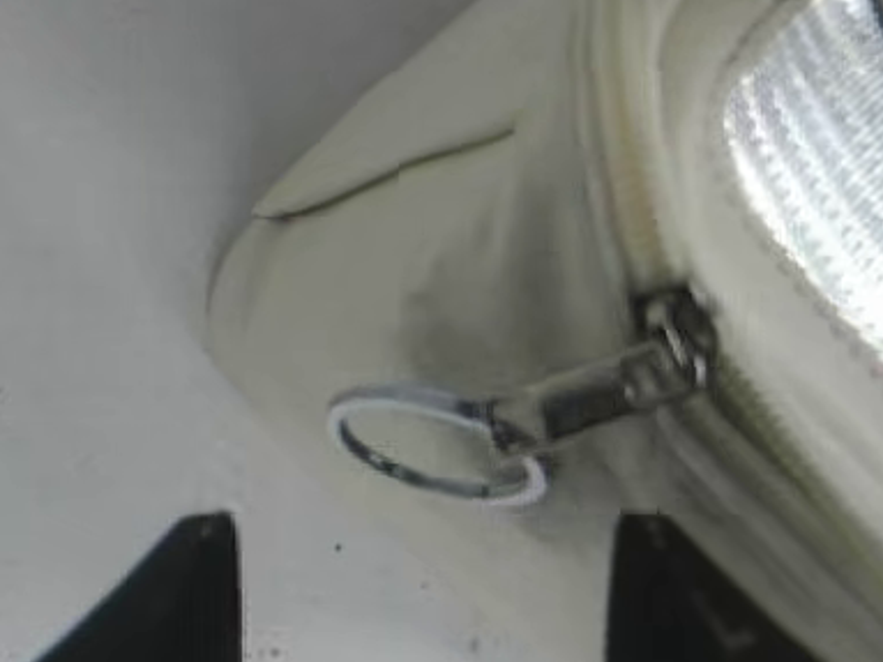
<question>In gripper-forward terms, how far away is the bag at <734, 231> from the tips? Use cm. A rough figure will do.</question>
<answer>2 centimetres</answer>
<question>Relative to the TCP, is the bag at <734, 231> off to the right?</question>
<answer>Yes</answer>
